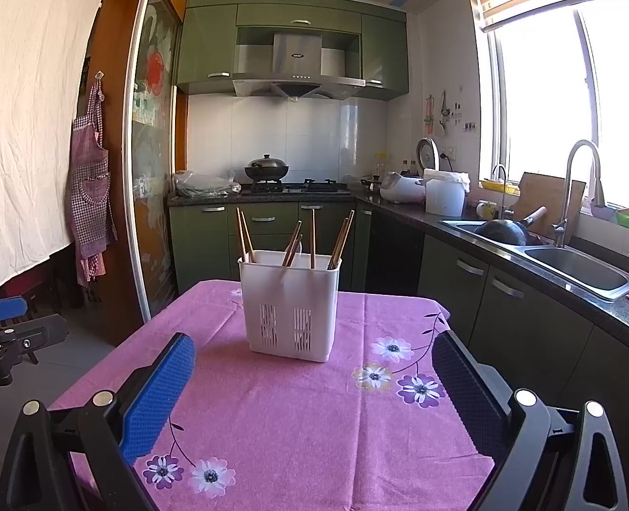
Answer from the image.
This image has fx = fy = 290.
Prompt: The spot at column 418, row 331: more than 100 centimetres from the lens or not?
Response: no

